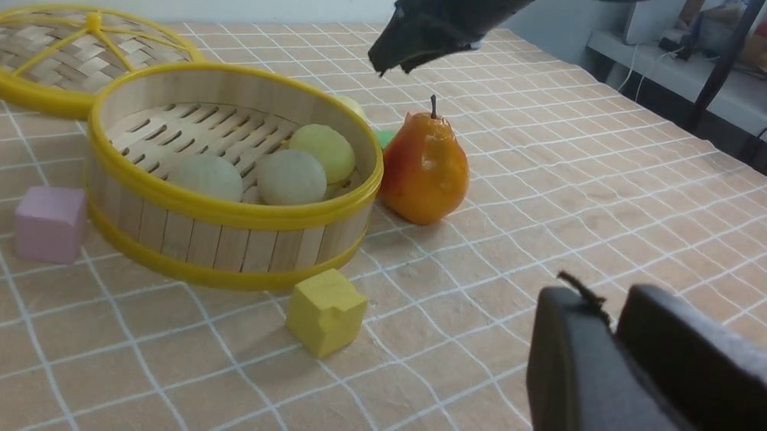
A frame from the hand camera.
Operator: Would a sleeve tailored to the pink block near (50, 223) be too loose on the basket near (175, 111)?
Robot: no
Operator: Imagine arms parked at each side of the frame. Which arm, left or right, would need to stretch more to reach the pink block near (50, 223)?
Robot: right
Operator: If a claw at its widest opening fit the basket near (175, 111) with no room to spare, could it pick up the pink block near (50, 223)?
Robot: yes
